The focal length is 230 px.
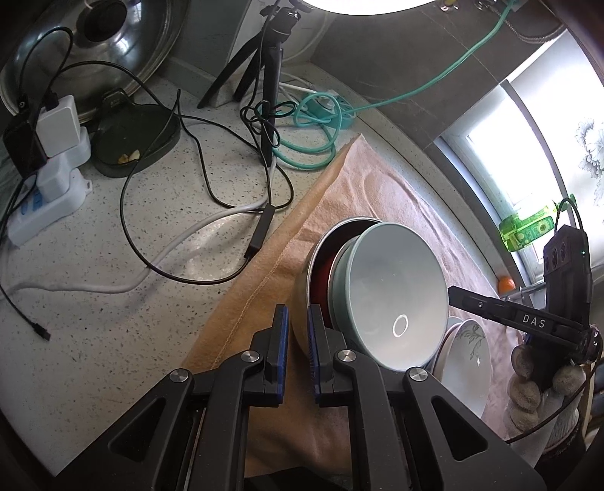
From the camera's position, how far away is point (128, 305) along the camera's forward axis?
170 millimetres

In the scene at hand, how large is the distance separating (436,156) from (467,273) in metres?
0.29

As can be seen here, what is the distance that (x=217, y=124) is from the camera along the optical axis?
29.1 cm

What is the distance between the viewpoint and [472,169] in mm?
504

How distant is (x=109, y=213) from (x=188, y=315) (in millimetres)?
144

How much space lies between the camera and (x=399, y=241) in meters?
0.16

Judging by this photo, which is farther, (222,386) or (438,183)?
(438,183)

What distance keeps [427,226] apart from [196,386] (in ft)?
1.32

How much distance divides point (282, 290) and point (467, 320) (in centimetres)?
24.1

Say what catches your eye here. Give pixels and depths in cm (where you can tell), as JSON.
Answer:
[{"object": "steel bowl", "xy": [300, 302]}, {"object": "steel pot lid", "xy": [106, 49]}, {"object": "peach towel", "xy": [362, 196], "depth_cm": 30.2}, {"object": "white power strip", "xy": [49, 196]}, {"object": "tripod", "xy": [268, 66], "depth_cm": 19.7}]

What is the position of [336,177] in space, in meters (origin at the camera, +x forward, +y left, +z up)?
(0.280, -0.048, 0.092)

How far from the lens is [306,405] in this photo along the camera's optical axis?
0.576 feet

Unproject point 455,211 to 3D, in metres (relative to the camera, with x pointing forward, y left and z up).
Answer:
(0.511, -0.422, 0.106)

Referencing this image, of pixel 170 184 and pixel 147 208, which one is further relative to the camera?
pixel 170 184

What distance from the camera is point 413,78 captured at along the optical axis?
355 mm

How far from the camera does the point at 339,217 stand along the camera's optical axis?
264 millimetres

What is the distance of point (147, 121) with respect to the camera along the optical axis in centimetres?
23.0

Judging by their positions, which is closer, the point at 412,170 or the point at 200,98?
the point at 200,98
